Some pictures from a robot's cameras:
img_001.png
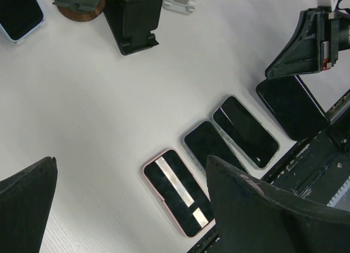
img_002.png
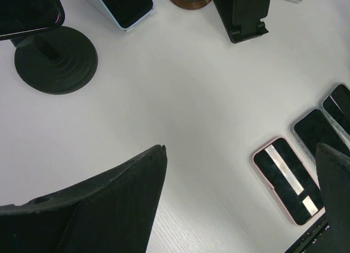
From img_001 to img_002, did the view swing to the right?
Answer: No.
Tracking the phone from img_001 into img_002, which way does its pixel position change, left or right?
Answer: Right.
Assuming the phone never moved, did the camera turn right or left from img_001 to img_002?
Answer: Left.
